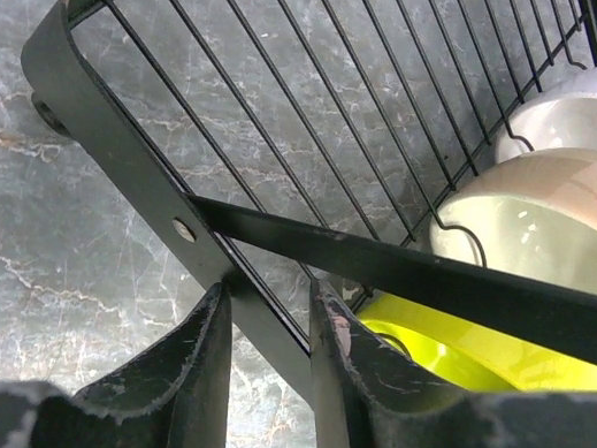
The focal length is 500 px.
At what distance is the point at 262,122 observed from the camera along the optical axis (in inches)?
8.01

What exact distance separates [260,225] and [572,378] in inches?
4.59

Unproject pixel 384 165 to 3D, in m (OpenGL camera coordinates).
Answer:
(0.042, 0.029, -0.249)

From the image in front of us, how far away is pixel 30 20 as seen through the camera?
0.148m

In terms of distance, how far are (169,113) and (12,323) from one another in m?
0.089

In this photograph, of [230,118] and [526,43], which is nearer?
[230,118]

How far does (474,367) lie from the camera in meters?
0.162

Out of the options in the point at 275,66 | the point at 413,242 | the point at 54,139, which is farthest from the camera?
the point at 413,242

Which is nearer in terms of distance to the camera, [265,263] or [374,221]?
[265,263]

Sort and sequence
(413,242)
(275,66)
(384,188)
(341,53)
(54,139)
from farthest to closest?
(413,242), (384,188), (341,53), (275,66), (54,139)

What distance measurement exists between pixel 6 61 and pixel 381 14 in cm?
16.2

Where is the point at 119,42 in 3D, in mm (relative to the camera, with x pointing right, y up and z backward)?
(-61, 61, -165)

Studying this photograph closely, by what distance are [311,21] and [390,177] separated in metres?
0.085

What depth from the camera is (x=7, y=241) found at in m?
0.152

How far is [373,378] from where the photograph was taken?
79 mm

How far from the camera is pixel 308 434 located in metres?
0.243

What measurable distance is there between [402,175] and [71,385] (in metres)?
0.178

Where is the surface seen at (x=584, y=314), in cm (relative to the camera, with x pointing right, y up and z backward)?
(4.1, -1.3, -7.3)

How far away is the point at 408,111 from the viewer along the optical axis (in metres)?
0.254

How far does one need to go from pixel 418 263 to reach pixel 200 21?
5.35 inches

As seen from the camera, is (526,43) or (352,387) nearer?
(352,387)

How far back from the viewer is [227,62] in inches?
7.49

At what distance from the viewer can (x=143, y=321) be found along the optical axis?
183 mm
